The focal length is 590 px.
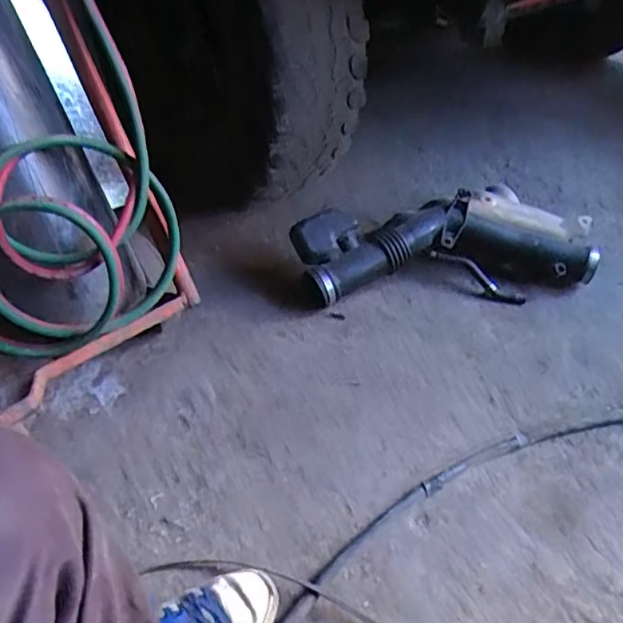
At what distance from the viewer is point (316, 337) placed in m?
1.079

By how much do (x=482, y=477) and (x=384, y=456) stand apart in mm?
143

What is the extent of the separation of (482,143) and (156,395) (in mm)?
1127

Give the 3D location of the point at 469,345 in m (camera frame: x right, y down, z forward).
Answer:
(0.280, 0.060, 1.048)

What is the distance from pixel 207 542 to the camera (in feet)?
2.586

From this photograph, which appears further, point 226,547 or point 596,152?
point 596,152

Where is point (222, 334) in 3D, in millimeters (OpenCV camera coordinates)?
(-165, 42, 1095)

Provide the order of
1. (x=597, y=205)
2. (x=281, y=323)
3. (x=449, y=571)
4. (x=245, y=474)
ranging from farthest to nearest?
(x=597, y=205), (x=281, y=323), (x=245, y=474), (x=449, y=571)

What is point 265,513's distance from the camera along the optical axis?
81.6cm

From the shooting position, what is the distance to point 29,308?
821mm

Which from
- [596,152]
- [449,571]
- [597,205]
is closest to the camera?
[449,571]

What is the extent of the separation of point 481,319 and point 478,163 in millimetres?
578

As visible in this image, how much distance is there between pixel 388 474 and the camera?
86.0cm

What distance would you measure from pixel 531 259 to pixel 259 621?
81.5 centimetres

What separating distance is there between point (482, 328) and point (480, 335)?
0.073ft

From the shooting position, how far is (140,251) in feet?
3.253

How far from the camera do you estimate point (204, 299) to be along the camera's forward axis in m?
1.151

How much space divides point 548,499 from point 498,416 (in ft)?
0.468

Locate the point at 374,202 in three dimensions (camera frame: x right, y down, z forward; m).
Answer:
(0.153, -0.266, 1.440)

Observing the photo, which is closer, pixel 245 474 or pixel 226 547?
pixel 226 547

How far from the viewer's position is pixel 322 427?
3.033 ft

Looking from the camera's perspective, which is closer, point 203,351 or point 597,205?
point 203,351

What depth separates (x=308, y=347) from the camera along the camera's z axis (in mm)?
1059
